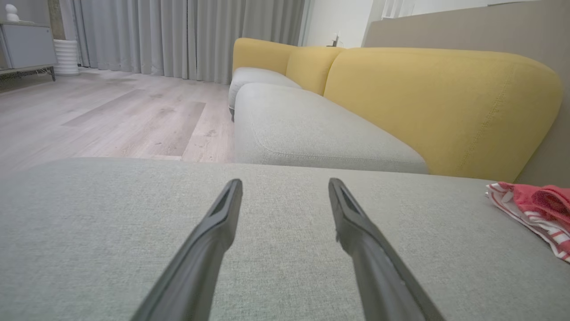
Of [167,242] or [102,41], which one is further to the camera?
[102,41]

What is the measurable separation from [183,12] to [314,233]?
3.62 metres

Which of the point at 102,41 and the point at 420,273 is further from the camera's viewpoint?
the point at 102,41

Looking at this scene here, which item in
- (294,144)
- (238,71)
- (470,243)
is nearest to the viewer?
(470,243)

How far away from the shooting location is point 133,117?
1.48 m

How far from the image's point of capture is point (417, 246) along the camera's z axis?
227 millimetres

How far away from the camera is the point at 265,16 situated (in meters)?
3.04

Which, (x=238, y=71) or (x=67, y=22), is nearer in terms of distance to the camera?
(x=238, y=71)

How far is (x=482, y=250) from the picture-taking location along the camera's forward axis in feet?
0.78

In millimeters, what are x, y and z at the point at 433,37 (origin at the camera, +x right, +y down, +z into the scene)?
(755, -672, 1065)

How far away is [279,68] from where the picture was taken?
258.6 centimetres

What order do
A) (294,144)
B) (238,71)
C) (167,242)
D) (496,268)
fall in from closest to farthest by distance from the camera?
(167,242)
(496,268)
(294,144)
(238,71)

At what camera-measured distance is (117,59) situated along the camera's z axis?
2.87 m

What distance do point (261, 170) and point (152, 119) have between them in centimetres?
147.5

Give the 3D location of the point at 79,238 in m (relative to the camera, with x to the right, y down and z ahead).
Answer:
(-0.178, 0.060, 0.180)

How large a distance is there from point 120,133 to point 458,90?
1562mm

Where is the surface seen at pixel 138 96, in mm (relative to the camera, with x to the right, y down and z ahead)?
(-1348, -679, 1965)

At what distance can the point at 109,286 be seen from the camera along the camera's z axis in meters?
0.15

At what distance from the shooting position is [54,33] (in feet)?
6.83

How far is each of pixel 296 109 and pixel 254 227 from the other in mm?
671

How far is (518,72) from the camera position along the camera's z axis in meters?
0.52

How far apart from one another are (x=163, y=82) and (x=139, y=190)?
2983 mm

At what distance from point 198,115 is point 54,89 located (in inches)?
51.08
